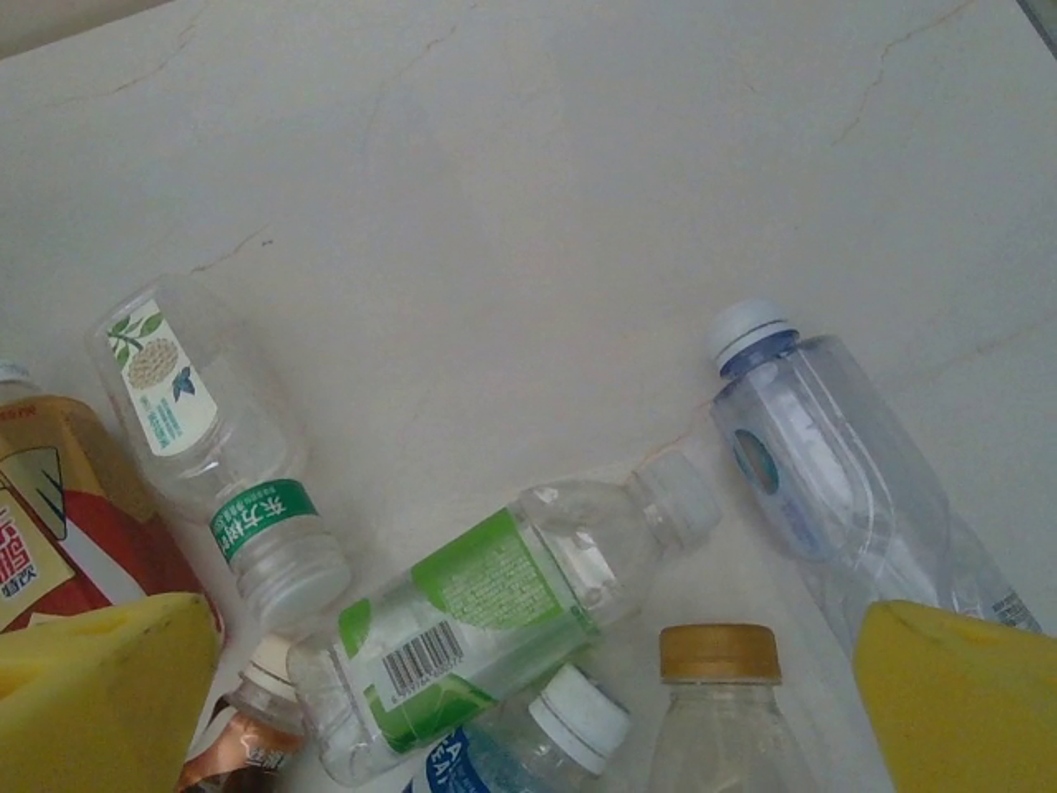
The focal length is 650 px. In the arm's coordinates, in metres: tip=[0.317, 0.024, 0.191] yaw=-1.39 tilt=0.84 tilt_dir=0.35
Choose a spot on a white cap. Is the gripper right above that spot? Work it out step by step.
White cap: at (578, 717)
Spot straight below the gripper: (603, 636)
Offset right in the image ≈ -0.009 m
Offset up in the image ≈ -0.025 m
Image right, in the arm's axes = (cos(yaw), sin(yaw)) = (cos(-1.39), sin(-1.39)) = (0.180, -0.984)
Image up, in the arm's axes = (-sin(yaw), cos(yaw)) = (0.984, 0.180)
Move = offset right × image right + offset up × image up = -0.009 × (0.180, -0.984) + (-0.025) × (0.984, 0.180) = (-0.026, 0.004) m
Target = tip + move = (0.317, 0.024) + (-0.026, 0.004) = (0.291, 0.028) m
Length of the move = √((-0.026)² + 0.004²) = 0.026 m
Lined up (within 0.02 m)? 0.026 ≥ 0.02, so no
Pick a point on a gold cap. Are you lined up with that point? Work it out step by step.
Gold cap: at (732, 653)
Spot straight below the gripper: (603, 636)
Offset right in the image ≈ 0.042 m
Offset up in the image ≈ -0.005 m
Image right, in the arm's axes = (cos(yaw), sin(yaw)) = (cos(-1.39), sin(-1.39)) = (0.180, -0.984)
Image up, in the arm's axes = (-sin(yaw), cos(yaw)) = (0.984, 0.180)
Move = offset right × image right + offset up × image up = 0.042 × (0.180, -0.984) + (-0.005) × (0.984, 0.180) = (0.003, -0.042) m
Target = tip + move = (0.317, 0.024) + (0.003, -0.042) = (0.320, -0.018) m
Length of the move = √(0.003² + (-0.042)²) = 0.042 m
Lined up (within 0.02 m)? 0.042 ≥ 0.02, so no
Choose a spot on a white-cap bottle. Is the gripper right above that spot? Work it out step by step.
White-cap bottle: at (545, 747)
Spot straight below the gripper: (603, 636)
Offset right in the image ≈ -0.019 m
Offset up in the image ≈ -0.034 m
Image right, in the arm's axes = (cos(yaw), sin(yaw)) = (cos(-1.39), sin(-1.39)) = (0.180, -0.984)
Image up, in the arm's axes = (-sin(yaw), cos(yaw)) = (0.984, 0.180)
Move = offset right × image right + offset up × image up = -0.019 × (0.180, -0.984) + (-0.034) × (0.984, 0.180) = (-0.037, 0.013) m
Target = tip + move = (0.317, 0.024) + (-0.037, 0.013) = (0.280, 0.037) m
Length of the move = √((-0.037)² + 0.013²) = 0.039 m
Lined up (within 0.02 m)? 0.039 ≥ 0.02, so no
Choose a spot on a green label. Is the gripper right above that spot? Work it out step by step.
Green label: at (273, 503)
Spot straight below the gripper: (603, 636)
Offset right in the image ≈ -0.129 m
Offset up in the image ≈ 0.049 m
Image right, in the arm's axes = (cos(yaw), sin(yaw)) = (cos(-1.39), sin(-1.39)) = (0.180, -0.984)
Image up, in the arm's axes = (-sin(yaw), cos(yaw)) = (0.984, 0.180)
Move = offset right × image right + offset up × image up = -0.129 × (0.180, -0.984) + 0.049 × (0.984, 0.180) = (0.025, 0.136) m
Target = tip + move = (0.317, 0.024) + (0.025, 0.136) = (0.342, 0.160) m
Length of the move = √(0.025² + 0.136²) = 0.138 m
Lined up (within 0.02 m)? 0.138 ≥ 0.02, so no
